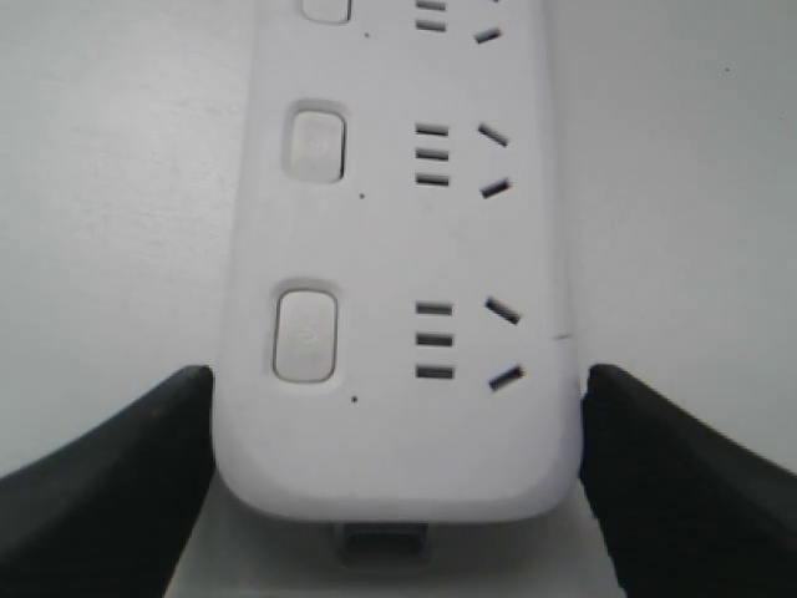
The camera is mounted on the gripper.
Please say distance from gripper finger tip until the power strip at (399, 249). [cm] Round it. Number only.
4
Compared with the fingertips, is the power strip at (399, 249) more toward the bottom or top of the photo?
top
